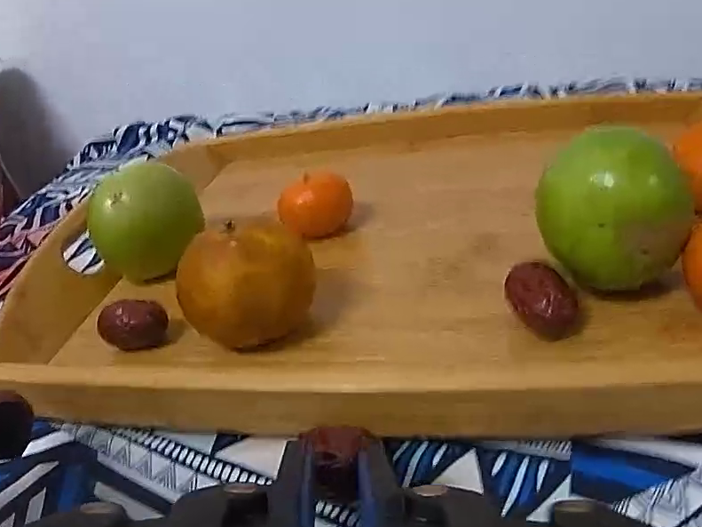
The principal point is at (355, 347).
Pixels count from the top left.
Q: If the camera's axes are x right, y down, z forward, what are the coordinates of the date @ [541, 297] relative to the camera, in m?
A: (0.068, -0.001, 0.211)
